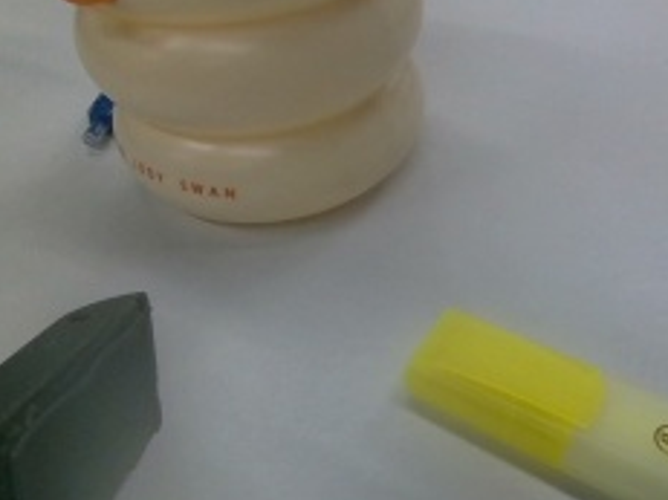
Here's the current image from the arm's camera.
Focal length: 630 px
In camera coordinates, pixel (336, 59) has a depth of 6.5 inches.
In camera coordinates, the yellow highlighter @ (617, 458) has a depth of 4.7 inches.
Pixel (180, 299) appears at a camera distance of 7.2 inches.
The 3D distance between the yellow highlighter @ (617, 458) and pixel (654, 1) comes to 9.7 inches.
